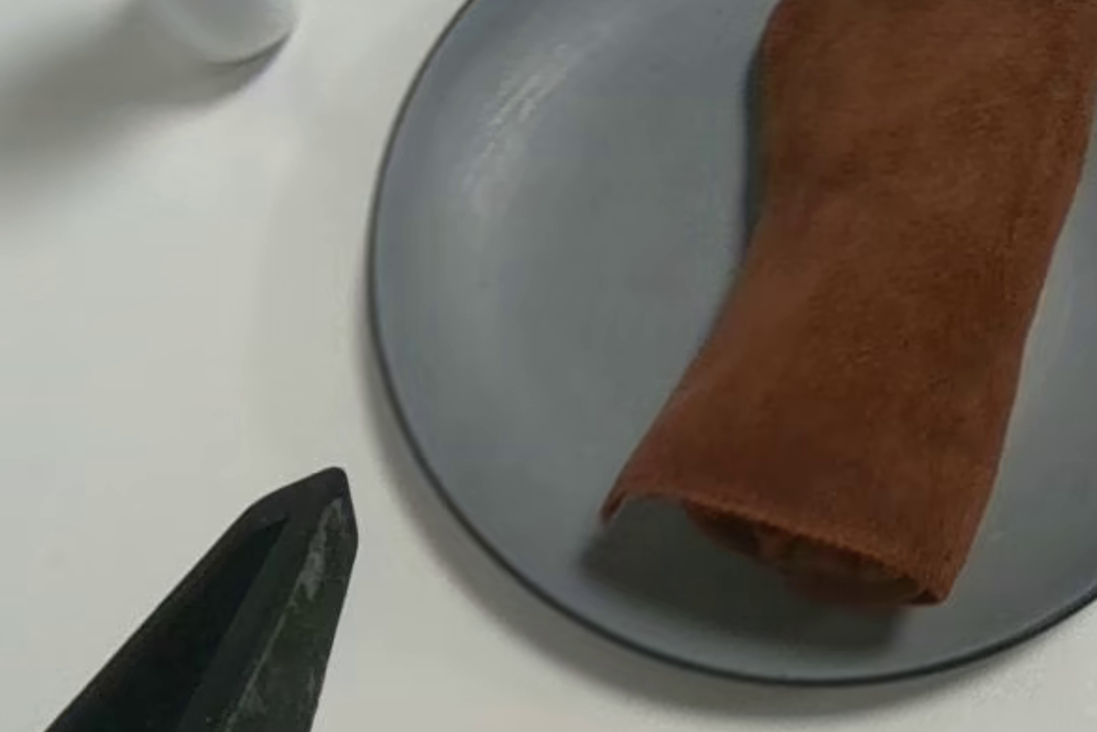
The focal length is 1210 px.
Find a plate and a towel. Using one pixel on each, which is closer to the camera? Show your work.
Plate: pixel (565, 183), depth ≈ 32.9 cm
Towel: pixel (824, 442), depth ≈ 26.5 cm
Compare the depths: 26.5 < 32.9
Closer to the camera: towel
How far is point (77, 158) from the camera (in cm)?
35.2
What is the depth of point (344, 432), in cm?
33.0
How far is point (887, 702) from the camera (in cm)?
30.4
